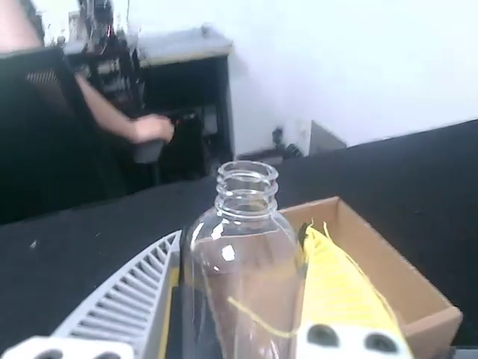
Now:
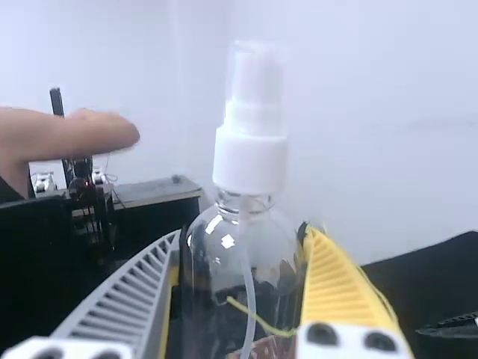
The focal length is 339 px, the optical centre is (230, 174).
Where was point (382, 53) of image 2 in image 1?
out of view
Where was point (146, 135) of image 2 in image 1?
out of view
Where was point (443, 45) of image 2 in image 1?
out of view
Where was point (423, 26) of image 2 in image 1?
out of view
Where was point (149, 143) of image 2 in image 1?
out of view
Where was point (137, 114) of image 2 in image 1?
out of view
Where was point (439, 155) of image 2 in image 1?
out of view
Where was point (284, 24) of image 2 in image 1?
out of view
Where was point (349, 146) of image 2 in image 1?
out of view
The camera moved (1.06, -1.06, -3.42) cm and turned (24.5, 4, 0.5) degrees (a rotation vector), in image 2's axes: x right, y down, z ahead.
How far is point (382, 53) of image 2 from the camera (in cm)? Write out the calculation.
In image 1: out of view, so can't triangulate
Estimated depth ≈ 71.3 cm
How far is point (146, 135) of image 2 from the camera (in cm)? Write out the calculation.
In image 1: out of view, so can't triangulate
Estimated depth ≈ 165.1 cm
